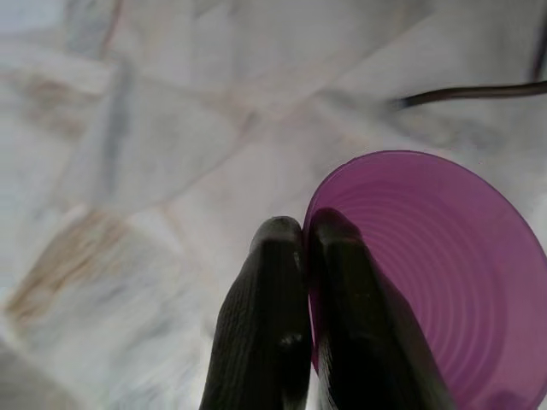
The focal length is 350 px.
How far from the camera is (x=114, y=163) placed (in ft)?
2.568

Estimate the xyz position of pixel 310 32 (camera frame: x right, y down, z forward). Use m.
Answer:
(0.073, -0.416, 0.819)

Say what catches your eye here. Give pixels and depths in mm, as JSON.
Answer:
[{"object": "purple cup", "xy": [445, 282], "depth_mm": 124}]

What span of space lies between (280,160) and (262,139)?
63 millimetres

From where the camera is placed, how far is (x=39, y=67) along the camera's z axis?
2.776 ft

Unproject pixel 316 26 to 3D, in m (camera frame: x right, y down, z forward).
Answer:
(0.087, -0.429, 0.821)

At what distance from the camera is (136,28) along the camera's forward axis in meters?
0.846

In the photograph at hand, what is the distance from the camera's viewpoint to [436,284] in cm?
12.5

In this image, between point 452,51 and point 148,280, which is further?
point 452,51

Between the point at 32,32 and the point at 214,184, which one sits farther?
the point at 32,32

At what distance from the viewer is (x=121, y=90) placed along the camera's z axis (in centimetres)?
81.5

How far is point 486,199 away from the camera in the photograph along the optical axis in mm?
116

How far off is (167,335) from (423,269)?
624 millimetres

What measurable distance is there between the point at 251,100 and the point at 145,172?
29.1 cm

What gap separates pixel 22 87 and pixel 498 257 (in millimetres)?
1060

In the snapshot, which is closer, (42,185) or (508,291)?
(508,291)

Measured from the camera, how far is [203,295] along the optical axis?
2.175ft

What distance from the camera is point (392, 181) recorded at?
0.121 meters
